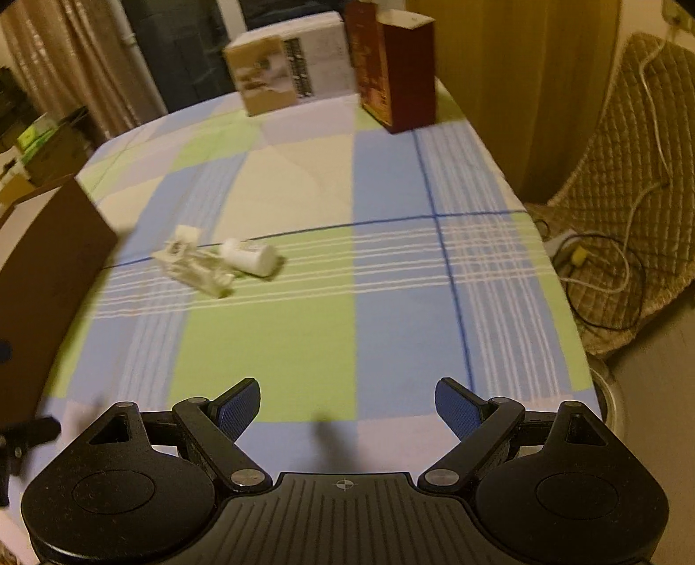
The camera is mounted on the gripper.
Q: what depth is the point at (458, 422) at
A: The camera is 108 mm from the point at (458, 422).
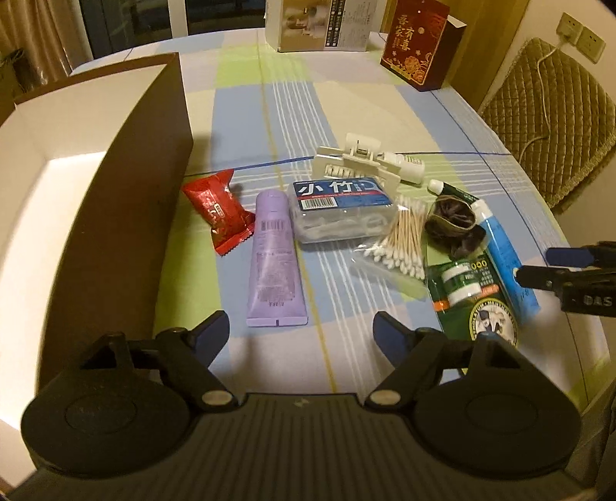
Q: what depth is the point at (426, 365) at
A: The camera is 73 mm from the point at (426, 365).
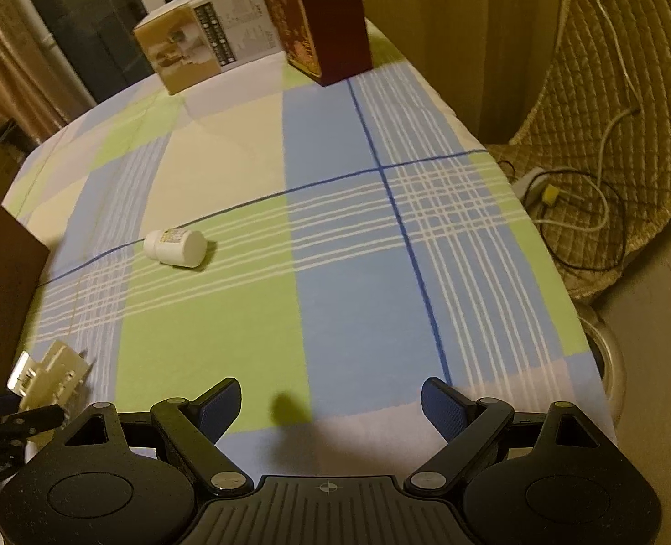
Q: what depth is the point at (75, 248) at
A: The camera is 301 mm from the point at (75, 248).
